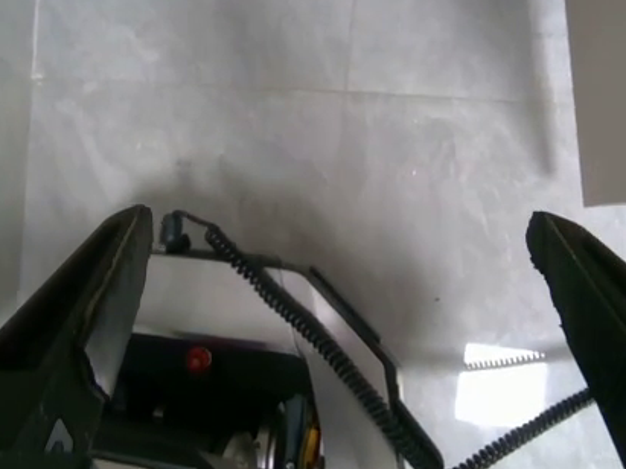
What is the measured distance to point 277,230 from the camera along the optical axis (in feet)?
2.529

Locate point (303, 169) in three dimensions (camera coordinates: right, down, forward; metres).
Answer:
(-0.014, -0.099, 0.759)

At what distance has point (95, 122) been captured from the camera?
821 millimetres

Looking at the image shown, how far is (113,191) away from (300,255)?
33.4 centimetres

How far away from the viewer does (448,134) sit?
0.718 m

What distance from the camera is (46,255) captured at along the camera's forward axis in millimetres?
850

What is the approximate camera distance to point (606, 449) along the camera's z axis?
0.680m

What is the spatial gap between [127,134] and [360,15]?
16.39 inches

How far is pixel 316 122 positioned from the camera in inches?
29.63

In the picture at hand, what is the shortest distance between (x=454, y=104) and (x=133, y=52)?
0.518 meters

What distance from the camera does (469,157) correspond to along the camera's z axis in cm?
71.4

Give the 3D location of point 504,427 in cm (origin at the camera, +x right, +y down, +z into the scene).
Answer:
(28.1, 28.2, 72.2)

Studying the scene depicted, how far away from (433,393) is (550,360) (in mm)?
173

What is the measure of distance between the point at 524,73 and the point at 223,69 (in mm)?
448

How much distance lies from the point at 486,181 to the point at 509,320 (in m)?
0.202

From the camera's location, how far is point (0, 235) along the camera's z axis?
2.631ft

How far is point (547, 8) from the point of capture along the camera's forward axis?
68.4cm

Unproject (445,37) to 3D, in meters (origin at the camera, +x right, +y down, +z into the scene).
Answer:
(0.191, -0.285, 0.713)

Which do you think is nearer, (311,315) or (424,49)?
(311,315)

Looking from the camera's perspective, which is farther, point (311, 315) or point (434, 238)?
point (434, 238)
